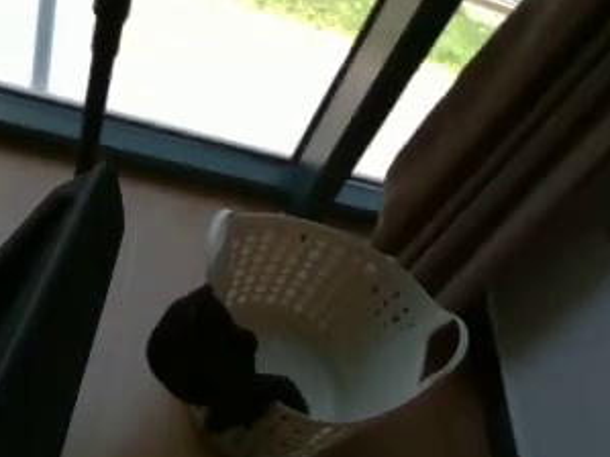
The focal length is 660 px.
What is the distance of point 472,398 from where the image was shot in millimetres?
1515

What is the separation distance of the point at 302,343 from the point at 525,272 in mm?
518

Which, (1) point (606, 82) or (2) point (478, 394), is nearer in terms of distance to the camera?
(1) point (606, 82)

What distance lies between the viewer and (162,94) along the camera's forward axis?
1.714 meters

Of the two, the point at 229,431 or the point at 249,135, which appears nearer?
the point at 229,431

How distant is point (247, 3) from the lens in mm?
1516

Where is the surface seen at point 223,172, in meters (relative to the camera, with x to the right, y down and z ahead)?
(-0.192, -0.135, 1.579)

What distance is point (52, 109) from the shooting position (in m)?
1.512

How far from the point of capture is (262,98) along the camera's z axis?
5.714ft

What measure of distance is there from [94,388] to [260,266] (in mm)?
378

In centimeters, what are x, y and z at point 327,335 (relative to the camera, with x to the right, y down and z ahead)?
(4.8, 22.0, 136.6)

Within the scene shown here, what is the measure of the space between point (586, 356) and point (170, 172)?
974 mm

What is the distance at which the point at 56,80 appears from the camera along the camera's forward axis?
5.377ft

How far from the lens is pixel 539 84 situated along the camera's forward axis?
109.9 centimetres

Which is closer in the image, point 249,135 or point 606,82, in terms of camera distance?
point 606,82

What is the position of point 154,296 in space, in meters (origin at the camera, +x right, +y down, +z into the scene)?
(-0.307, 0.139, 1.360)

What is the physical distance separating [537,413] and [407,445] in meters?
0.274

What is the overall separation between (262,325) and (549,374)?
57.9 centimetres

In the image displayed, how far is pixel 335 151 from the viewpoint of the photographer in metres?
1.385

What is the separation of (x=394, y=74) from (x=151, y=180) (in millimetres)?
631

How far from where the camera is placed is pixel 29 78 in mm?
1609
